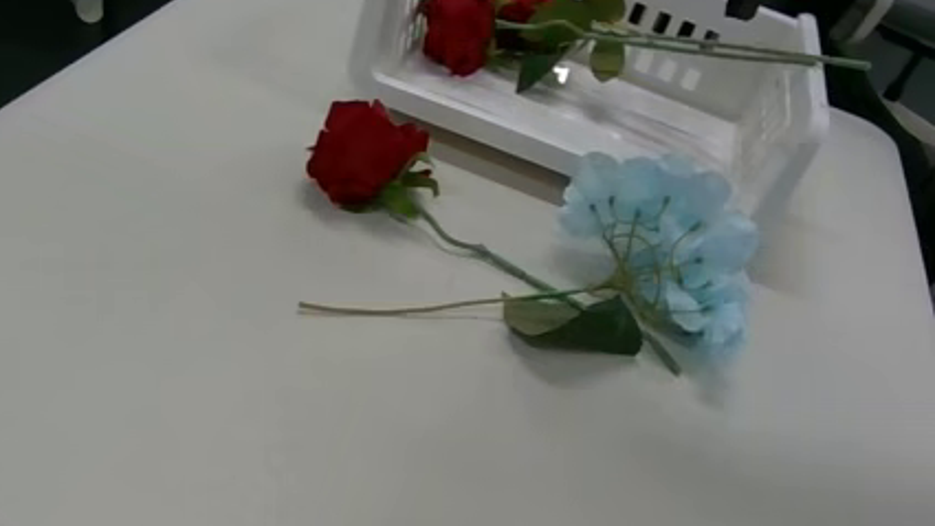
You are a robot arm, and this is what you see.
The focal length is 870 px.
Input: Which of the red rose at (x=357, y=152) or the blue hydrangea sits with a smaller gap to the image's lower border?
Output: the blue hydrangea
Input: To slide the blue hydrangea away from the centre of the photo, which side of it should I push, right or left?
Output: left
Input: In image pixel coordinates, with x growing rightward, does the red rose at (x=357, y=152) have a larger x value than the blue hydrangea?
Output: no
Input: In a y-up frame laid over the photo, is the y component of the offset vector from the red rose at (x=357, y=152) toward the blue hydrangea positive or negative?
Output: negative
